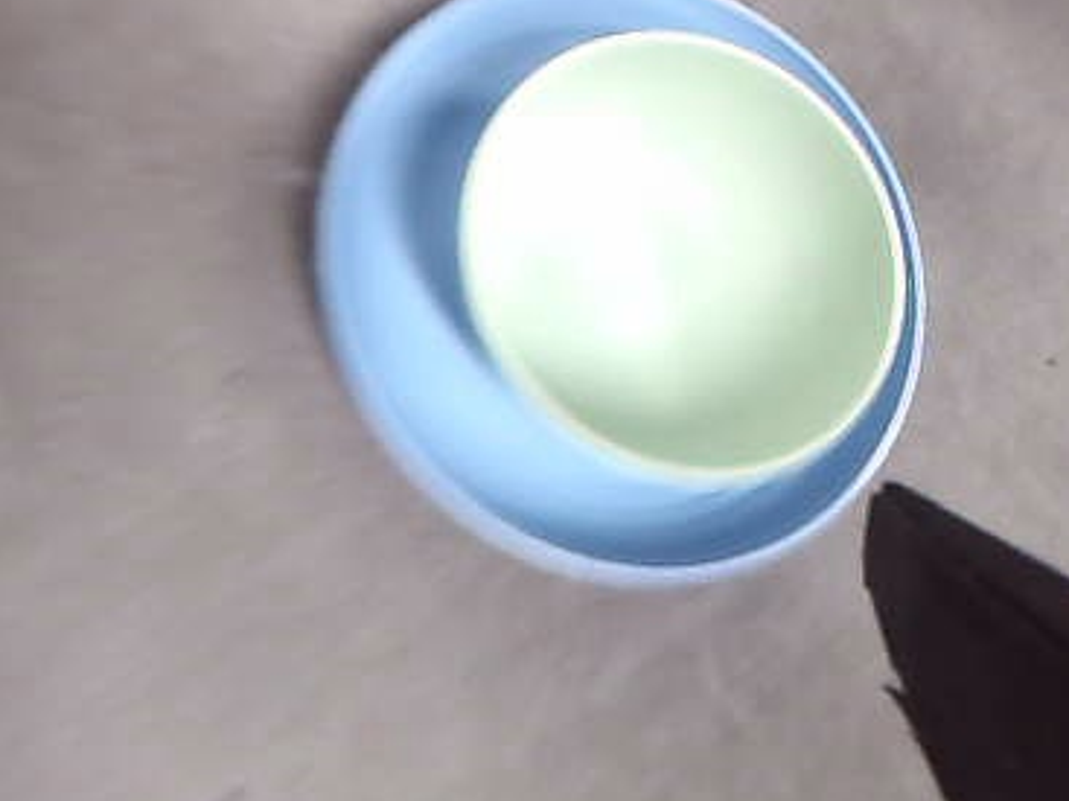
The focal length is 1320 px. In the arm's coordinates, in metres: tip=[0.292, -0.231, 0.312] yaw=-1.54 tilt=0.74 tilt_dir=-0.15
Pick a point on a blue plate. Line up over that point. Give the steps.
Blue plate: at (508, 473)
Going straight down, the gripper lands at: (237, 661)
Error right in the picture ≈ 0.082 m
Error up in the picture ≈ 0.055 m
Picture right, in the arm's axes = (cos(yaw), sin(yaw)) = (cos(-1.54), sin(-1.54)) = (0.031, -1.000)
Picture up, in the arm's axes = (-sin(yaw), cos(yaw)) = (1.000, 0.031)
Move = error right · picture right + error up · picture up = 0.082 · (0.031, -1.000) + 0.055 · (1.000, 0.031) = (0.058, -0.080) m
Goal = tip + move = (0.292, -0.231) + (0.058, -0.080) = (0.350, -0.311) m
Distance to move = √(0.058² + (-0.080)²) = 0.099 m
Lined up already (within 0.02 m)? 0.099 ≥ 0.02, so no
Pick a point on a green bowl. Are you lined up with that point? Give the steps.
Green bowl: at (683, 254)
Going straight down, the gripper lands at: (237, 661)
Error right in the picture ≈ 0.145 m
Error up in the picture ≈ 0.129 m
Picture right, in the arm's axes = (cos(yaw), sin(yaw)) = (cos(-1.54), sin(-1.54)) = (0.031, -1.000)
Picture up, in the arm's axes = (-sin(yaw), cos(yaw)) = (1.000, 0.031)
Move = error right · picture right + error up · picture up = 0.145 · (0.031, -1.000) + 0.129 · (1.000, 0.031) = (0.133, -0.141) m
Goal = tip + move = (0.292, -0.231) + (0.133, -0.141) = (0.425, -0.372) m
Distance to move = √(0.133² + (-0.141)²) = 0.194 m
Lined up (within 0.02 m)? 0.194 ≥ 0.02, so no
